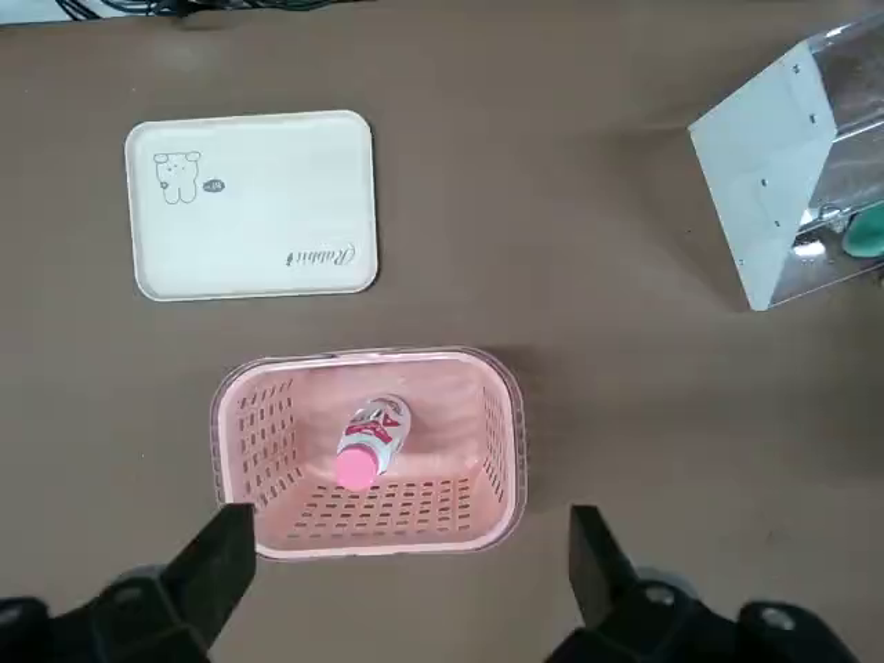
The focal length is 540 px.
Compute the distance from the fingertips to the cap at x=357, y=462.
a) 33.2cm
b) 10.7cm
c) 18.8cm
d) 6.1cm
a) 33.2cm

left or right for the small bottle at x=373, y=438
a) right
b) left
b) left

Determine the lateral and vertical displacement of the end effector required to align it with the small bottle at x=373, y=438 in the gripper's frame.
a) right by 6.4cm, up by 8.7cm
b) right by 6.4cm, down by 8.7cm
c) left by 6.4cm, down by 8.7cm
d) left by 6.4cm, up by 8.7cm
c) left by 6.4cm, down by 8.7cm

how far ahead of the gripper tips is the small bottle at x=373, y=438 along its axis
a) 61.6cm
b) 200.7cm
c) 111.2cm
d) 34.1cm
d) 34.1cm

